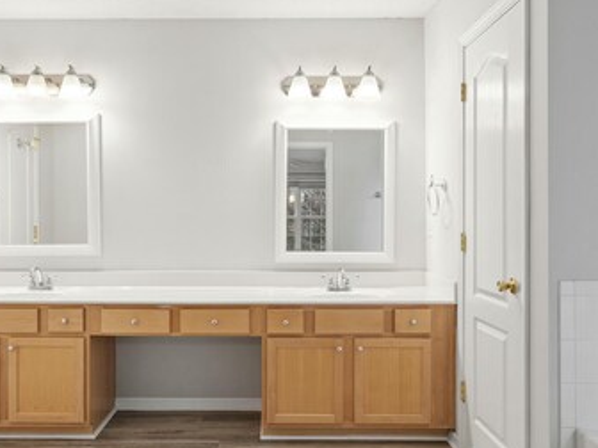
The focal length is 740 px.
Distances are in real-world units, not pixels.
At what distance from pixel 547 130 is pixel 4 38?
341cm

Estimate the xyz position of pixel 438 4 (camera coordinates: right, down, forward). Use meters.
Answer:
(0.79, -1.25, 4.25)

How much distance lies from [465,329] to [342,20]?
6.76ft

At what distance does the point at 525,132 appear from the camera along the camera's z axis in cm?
278

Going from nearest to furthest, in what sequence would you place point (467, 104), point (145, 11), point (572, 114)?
point (572, 114) → point (467, 104) → point (145, 11)

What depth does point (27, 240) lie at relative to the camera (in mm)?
4505

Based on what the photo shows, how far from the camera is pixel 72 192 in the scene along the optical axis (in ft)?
14.8

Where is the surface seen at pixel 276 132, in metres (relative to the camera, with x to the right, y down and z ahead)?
(-0.14, -0.57, 4.57)

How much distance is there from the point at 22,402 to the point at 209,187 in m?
1.65

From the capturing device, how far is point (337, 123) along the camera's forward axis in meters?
4.58

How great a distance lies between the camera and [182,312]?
13.0 feet

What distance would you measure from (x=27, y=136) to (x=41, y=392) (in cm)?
161

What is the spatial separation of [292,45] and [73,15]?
53.2 inches

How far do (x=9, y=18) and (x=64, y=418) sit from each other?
8.06ft

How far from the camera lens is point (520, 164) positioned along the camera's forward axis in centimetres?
285

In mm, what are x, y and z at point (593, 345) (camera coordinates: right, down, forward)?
(1016, 422, 2608)

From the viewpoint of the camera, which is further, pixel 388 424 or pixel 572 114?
pixel 388 424

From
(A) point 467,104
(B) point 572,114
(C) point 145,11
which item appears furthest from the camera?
(C) point 145,11

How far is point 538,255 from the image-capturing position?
8.83ft

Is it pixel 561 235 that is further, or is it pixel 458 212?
pixel 458 212

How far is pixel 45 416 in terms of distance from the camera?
3879 millimetres

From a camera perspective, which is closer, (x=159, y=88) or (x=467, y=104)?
(x=467, y=104)

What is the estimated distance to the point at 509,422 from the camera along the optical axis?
3.06m
